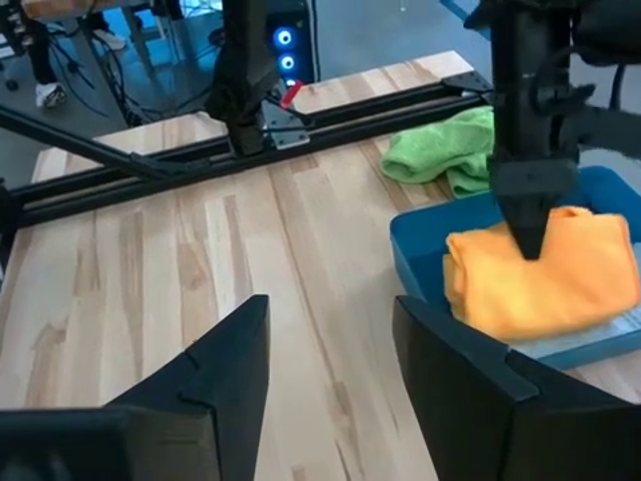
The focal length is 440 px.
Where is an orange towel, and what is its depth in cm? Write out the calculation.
Location: (524, 299)
Edges: (448, 298), (632, 253)
Apparent size = √((632 - 448)² + (298 - 253)²) = 189 px
Real size ≈ 15.6 cm
Depth = focal length · real size / apparent size = 440 · 15.6 / 189 = 36.3 cm
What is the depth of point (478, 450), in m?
0.069
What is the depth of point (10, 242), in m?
0.607
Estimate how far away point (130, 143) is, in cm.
73.3
